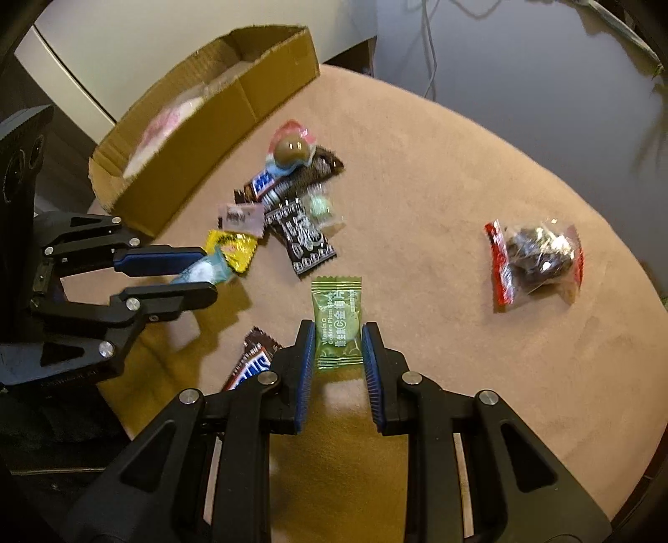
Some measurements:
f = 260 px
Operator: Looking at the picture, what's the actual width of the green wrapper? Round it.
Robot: 2cm.
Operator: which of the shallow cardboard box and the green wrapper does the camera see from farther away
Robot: The shallow cardboard box.
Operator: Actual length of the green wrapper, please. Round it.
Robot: 4cm.
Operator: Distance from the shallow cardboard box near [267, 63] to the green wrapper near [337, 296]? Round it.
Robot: 20cm.
